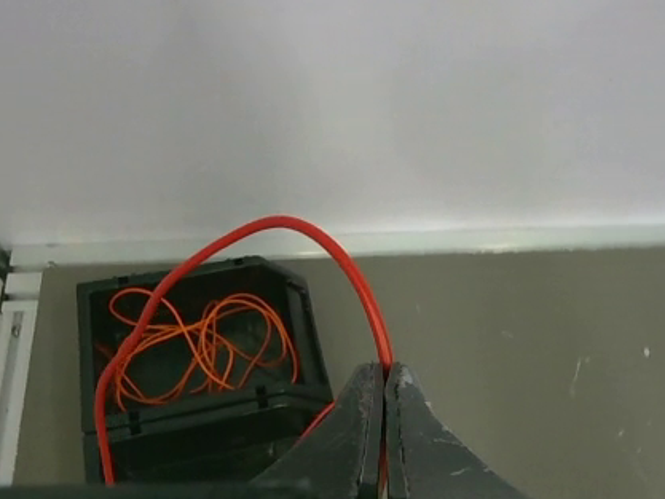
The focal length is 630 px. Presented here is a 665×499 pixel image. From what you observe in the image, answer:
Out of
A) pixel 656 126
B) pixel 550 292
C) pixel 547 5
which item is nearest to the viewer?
pixel 547 5

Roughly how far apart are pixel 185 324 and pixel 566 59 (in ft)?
1.217

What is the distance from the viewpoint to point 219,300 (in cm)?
52.5

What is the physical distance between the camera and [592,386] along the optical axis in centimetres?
54.9

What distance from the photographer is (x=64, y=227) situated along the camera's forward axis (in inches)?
23.59

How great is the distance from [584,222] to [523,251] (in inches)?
3.19

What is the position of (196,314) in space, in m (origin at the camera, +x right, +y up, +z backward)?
(-0.113, -0.056, -0.531)

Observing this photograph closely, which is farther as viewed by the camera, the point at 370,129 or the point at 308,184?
the point at 308,184

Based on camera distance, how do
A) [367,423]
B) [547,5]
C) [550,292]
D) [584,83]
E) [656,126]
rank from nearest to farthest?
[367,423], [547,5], [584,83], [656,126], [550,292]

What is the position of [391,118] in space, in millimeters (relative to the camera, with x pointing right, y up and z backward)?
(48, 104, -507)

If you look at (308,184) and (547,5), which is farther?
(308,184)

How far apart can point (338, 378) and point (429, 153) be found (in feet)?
0.696

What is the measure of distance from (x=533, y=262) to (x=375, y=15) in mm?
309

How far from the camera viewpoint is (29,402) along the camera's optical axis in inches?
20.58

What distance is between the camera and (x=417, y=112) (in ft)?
1.652

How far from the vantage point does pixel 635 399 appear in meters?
0.544

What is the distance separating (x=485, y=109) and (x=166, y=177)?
10.78 inches

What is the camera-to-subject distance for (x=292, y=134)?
1.694 feet

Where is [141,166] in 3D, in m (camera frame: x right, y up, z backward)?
(-0.157, 0.068, -0.536)

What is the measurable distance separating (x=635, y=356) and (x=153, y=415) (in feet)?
1.424

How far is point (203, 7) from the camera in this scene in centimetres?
41.5

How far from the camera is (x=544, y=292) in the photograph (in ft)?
1.968

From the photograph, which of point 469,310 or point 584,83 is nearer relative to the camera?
point 584,83
